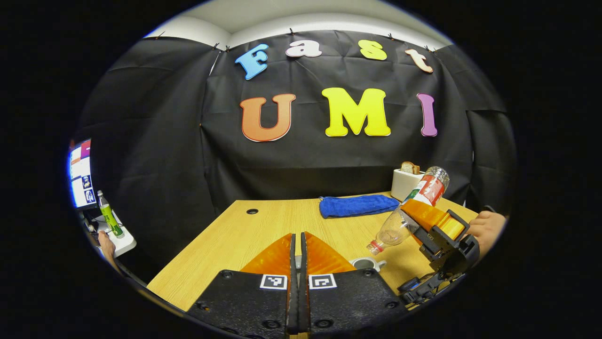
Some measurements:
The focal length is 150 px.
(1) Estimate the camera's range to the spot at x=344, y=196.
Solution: 0.737 m
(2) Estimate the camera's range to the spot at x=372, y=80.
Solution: 0.612 m
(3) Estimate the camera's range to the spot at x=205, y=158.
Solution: 0.750 m
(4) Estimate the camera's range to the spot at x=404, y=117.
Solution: 0.618 m
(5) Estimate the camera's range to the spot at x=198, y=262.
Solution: 0.253 m
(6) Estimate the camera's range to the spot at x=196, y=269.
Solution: 0.226 m
